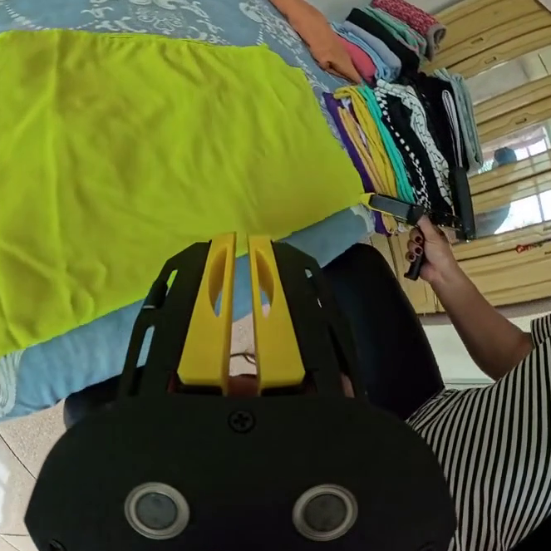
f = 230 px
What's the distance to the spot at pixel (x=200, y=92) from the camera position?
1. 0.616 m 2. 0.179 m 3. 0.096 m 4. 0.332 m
4
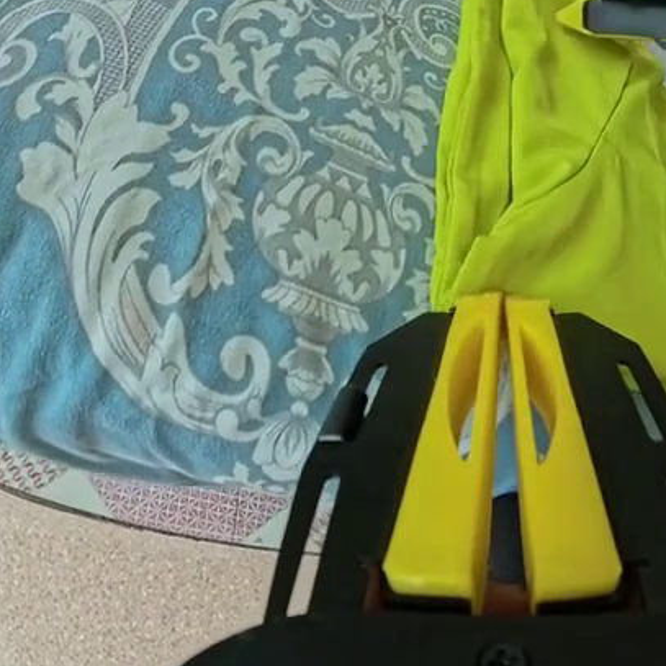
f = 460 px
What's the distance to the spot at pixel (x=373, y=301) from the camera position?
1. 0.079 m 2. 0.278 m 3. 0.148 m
2
